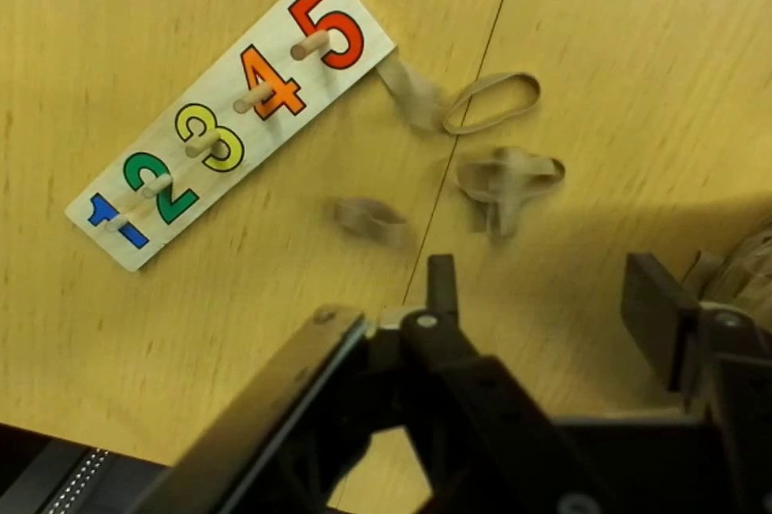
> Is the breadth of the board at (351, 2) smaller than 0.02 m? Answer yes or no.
no
